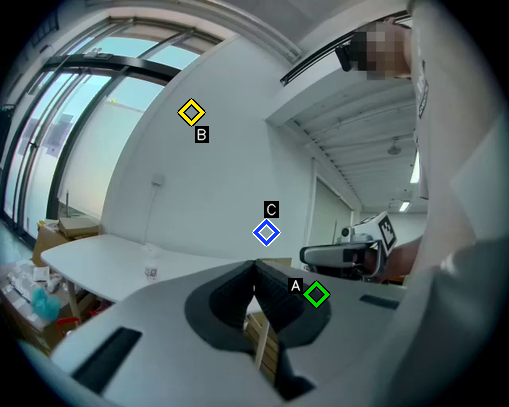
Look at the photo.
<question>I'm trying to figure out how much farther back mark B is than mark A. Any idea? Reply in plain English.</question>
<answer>The camera's distance to mark B is greater than its distance to mark A by 83.3 centimetres.</answer>
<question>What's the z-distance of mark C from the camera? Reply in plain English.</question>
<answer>Mark C appears at a camera distance of 129.0 centimetres.</answer>
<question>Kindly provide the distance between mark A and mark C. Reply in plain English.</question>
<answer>A straight line from mark A to mark C would be 127.6 centimetres long.</answer>
